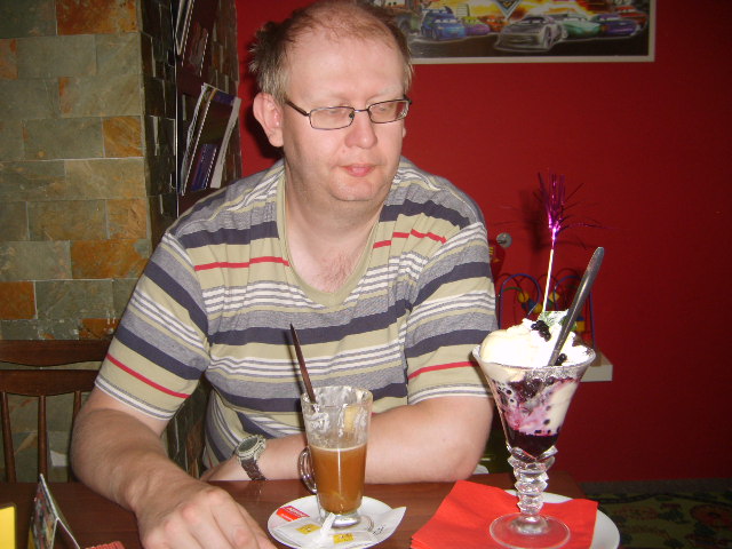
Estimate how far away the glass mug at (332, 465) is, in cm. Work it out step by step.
Endpoints: (338, 385), (338, 527)
Real span ≈ 15.4 cm
Apparent span = 527 - 385 = 142 px
Focal length ≈ 740 px
Depth = focal length × real span / apparent span = 740 × 15.4 / 142 = 80.3 cm
